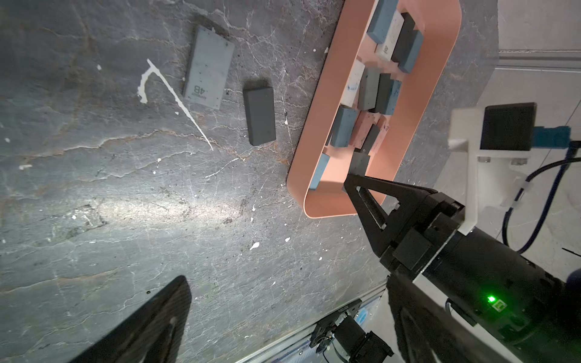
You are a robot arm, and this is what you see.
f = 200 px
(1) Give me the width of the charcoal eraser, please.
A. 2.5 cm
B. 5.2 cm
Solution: A
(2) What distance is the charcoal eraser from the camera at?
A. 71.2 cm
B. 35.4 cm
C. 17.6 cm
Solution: C
